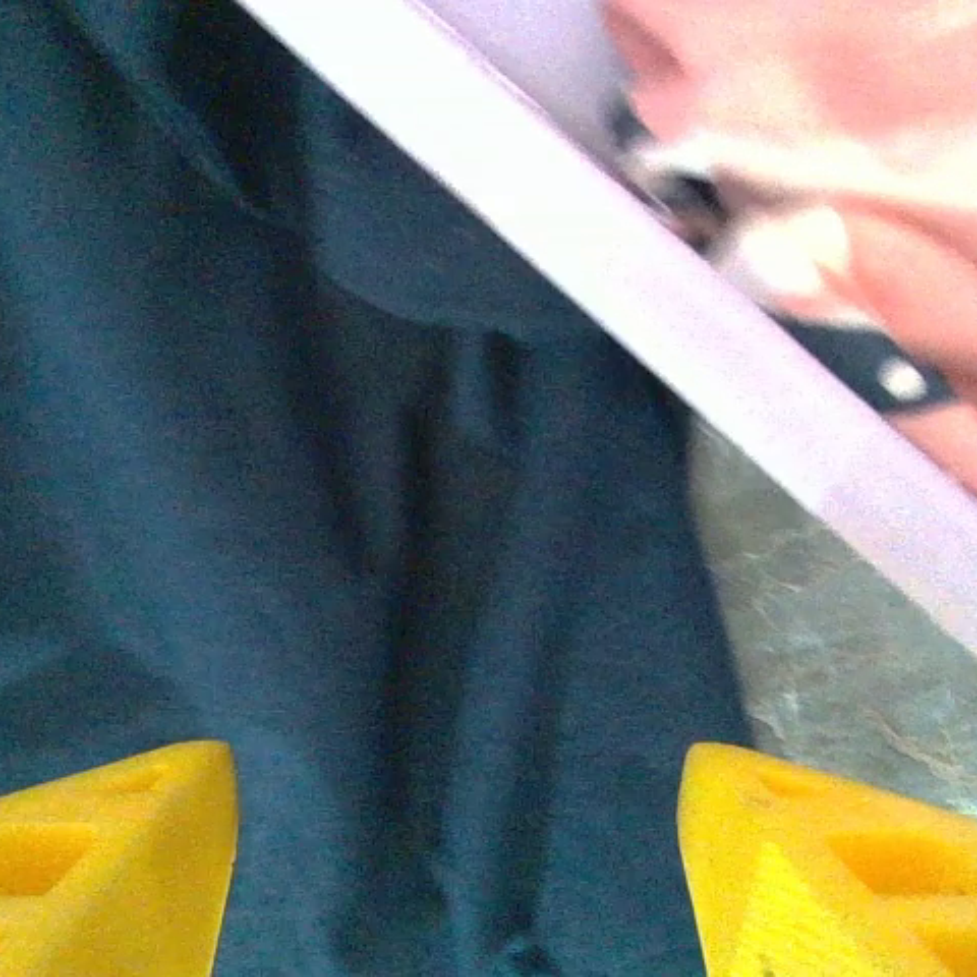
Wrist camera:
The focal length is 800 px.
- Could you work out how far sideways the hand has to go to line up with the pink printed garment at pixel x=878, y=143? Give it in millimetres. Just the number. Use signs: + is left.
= -52
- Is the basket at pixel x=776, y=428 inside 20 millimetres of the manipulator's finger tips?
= No
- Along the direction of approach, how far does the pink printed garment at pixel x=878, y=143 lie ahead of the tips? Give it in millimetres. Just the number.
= 39
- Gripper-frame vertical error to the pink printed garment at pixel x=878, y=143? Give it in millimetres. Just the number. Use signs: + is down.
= -67
